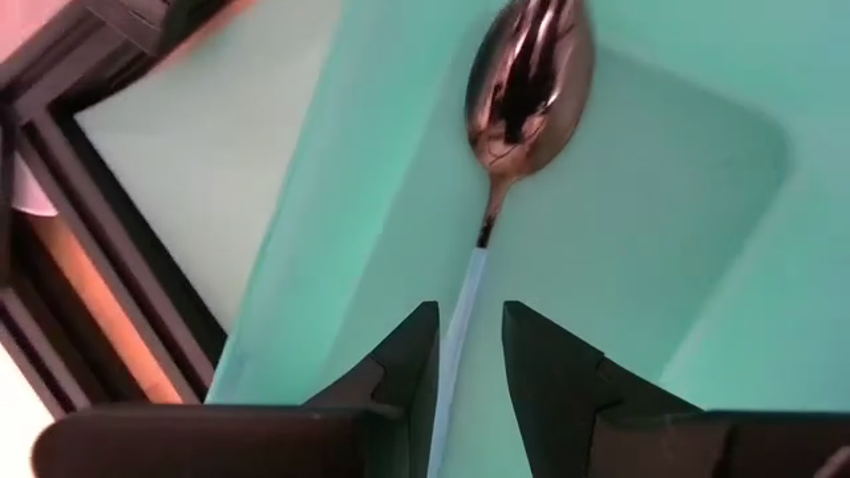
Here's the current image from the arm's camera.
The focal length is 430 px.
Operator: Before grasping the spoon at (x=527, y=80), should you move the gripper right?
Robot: Yes
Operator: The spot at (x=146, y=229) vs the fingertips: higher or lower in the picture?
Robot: Higher
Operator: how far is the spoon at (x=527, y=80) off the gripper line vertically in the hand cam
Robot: 5.7 cm up
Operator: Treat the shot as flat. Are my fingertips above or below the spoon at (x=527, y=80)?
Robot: Below
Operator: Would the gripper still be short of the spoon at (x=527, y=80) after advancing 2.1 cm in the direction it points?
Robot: Yes
